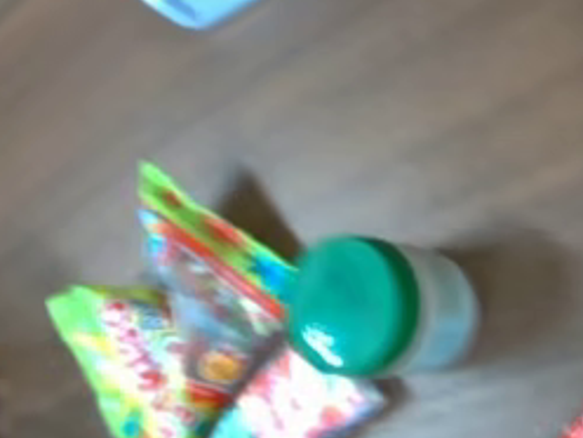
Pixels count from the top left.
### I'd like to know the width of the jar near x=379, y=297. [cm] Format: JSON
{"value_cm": 5.9}

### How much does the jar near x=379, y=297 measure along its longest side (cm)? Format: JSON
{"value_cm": 9.7}

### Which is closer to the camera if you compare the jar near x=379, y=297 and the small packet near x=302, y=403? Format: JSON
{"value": "jar"}

